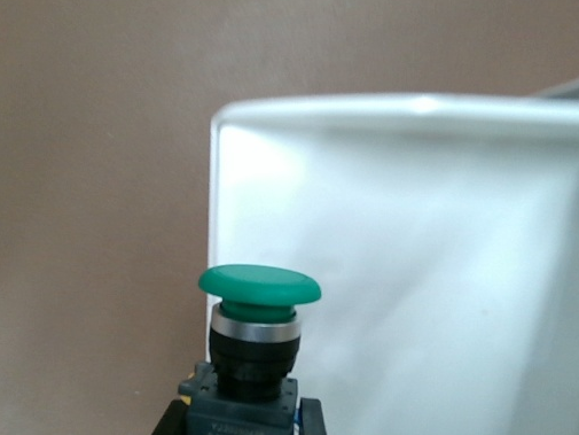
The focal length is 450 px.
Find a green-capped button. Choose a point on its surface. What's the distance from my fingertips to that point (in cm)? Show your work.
Where the fingertips would meet: pixel (246, 426), depth ≈ 16.4 cm
Green-capped button: pixel (256, 292), depth ≈ 13.3 cm
Forward = object depth - fingertip depth = 13.3 - 16.4 = -3.1 cm
Right of the fingertips ≈ 0.5 cm
Down from the fingertips ≈ -5.2 cm
Straight-line distance = √(forward² + right² + down²) = √((-3.1)² + 0.5² + (-5.2)²) = 6.1 cm
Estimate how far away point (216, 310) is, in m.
0.140
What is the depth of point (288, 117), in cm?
20.9
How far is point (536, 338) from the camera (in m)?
0.213
